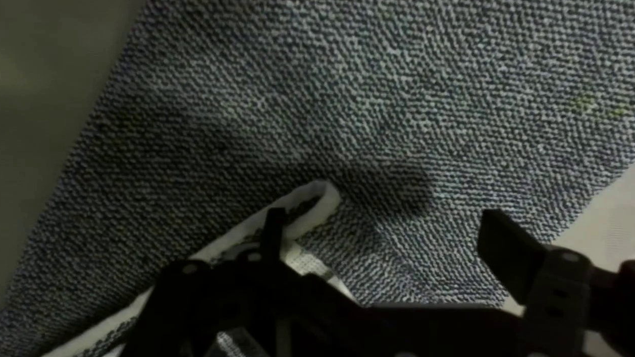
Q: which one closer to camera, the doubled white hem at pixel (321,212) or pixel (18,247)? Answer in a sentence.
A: The closer one is the doubled white hem at pixel (321,212).
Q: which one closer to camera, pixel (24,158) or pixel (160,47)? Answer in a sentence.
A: The closer one is pixel (160,47).
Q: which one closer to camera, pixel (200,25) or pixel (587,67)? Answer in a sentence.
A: The closer one is pixel (200,25).
